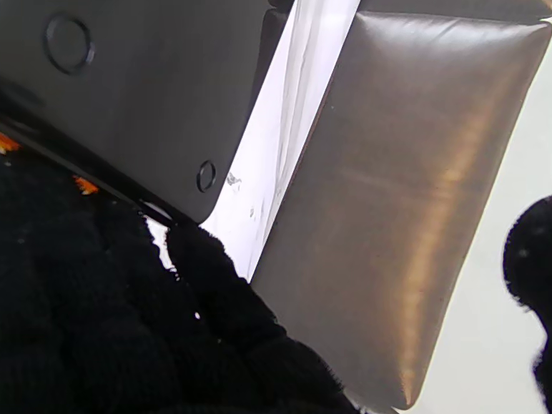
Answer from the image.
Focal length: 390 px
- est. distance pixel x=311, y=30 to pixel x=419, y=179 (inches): 7.0
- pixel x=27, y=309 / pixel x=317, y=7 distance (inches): 15.2
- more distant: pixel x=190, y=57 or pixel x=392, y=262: pixel x=392, y=262
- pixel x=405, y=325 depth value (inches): 13.9
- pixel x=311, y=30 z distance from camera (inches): 15.2
